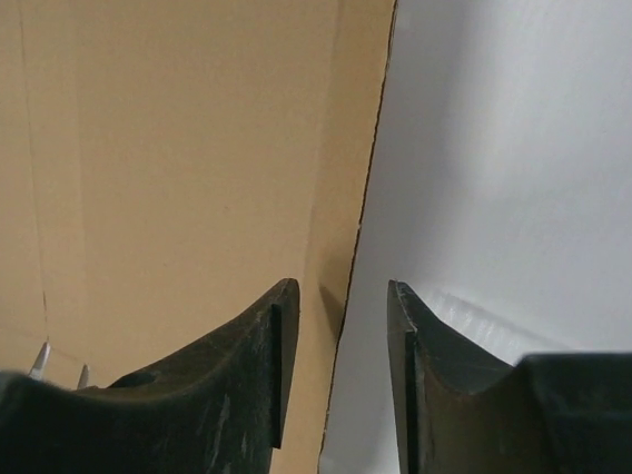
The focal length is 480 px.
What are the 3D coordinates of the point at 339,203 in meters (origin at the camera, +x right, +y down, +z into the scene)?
(0.009, -0.012, 0.174)

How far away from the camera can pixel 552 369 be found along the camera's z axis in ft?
0.11

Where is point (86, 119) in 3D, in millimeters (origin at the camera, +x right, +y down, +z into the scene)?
(-98, -50, 215)

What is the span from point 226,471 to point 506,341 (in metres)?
0.12

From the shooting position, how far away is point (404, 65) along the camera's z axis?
0.15 metres

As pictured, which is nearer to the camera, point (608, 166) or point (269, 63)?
point (608, 166)

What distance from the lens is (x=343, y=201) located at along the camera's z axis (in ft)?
0.57

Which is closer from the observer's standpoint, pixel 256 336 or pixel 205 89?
pixel 256 336

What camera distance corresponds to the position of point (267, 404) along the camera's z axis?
0.12 metres

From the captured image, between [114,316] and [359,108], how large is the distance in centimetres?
16.0

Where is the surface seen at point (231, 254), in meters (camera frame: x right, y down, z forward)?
(-0.034, 0.007, 0.201)

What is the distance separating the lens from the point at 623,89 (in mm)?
128

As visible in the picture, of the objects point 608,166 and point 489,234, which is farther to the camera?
point 489,234

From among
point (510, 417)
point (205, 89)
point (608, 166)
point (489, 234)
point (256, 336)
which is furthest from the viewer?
point (205, 89)

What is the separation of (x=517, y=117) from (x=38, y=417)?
5.58 inches

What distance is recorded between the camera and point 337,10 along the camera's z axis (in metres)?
0.15

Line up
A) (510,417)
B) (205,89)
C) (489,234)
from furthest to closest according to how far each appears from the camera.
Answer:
1. (205,89)
2. (489,234)
3. (510,417)

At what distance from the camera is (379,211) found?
17.0 centimetres

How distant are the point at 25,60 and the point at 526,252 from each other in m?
0.23

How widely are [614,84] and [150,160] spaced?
0.17m

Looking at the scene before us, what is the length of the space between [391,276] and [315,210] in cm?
3.7

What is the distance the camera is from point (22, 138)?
0.781 ft

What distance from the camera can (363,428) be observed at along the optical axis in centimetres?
20.3
